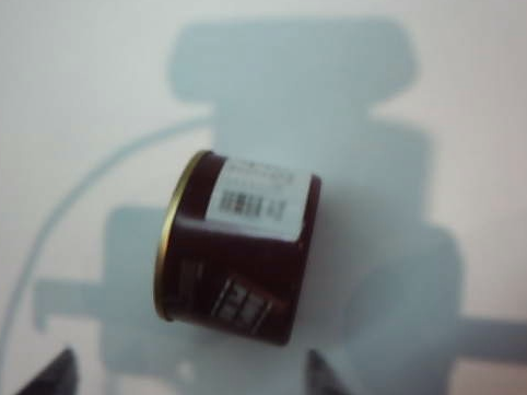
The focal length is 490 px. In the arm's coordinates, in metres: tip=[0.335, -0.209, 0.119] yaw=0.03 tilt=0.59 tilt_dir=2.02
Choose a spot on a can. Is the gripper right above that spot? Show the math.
Can: pixel (236, 231)
Going straight down, the gripper lands at: (237, 319)
Error right in the picture ≈ 0.000 m
Error up in the picture ≈ 0.024 m
Picture right, in the arm's axes = (cos(yaw), sin(yaw)) = (cos(0.03), sin(0.03)) = (1.000, 0.030)
Picture up, in the arm's axes = (-sin(yaw), cos(yaw)) = (-0.030, 1.000)
Move = error right × picture right + error up × picture up = 0.000 × (1.000, 0.030) + 0.024 × (-0.030, 1.000) = (-0.001, 0.024) m
Goal = tip + move = (0.335, -0.209) + (-0.001, 0.024) = (0.334, -0.185) m
Distance to move = √((-0.001)² + 0.024²) = 0.024 m
Lined up (within 0.02 m)? 0.024 ≥ 0.02, so no
